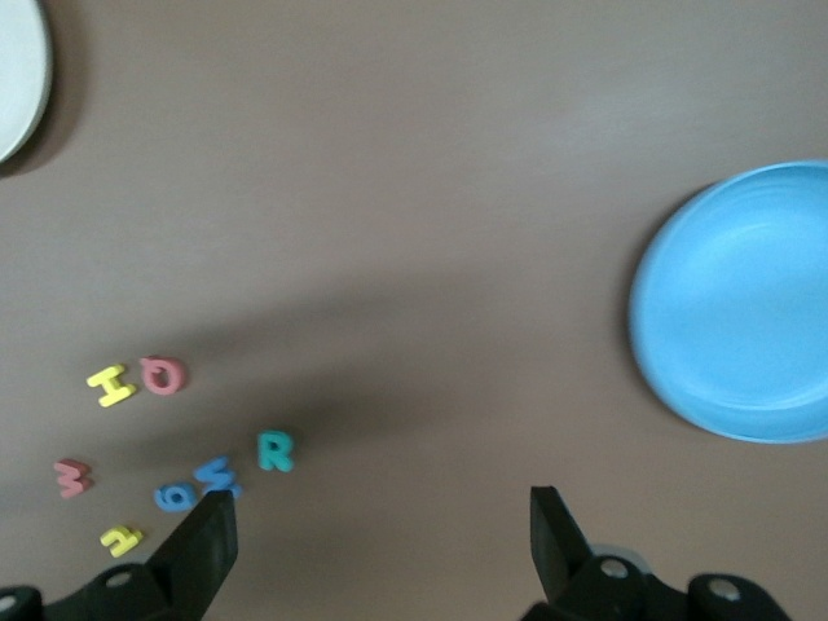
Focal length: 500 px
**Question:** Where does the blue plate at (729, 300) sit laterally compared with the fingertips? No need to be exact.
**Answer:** Right: 24 centimeters

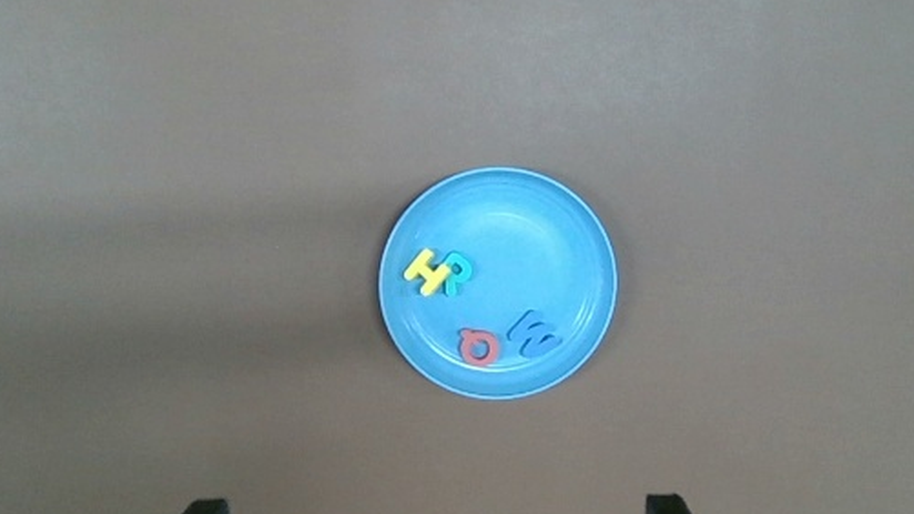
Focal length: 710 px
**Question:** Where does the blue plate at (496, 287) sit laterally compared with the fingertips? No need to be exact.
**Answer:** Right: 2 centimeters

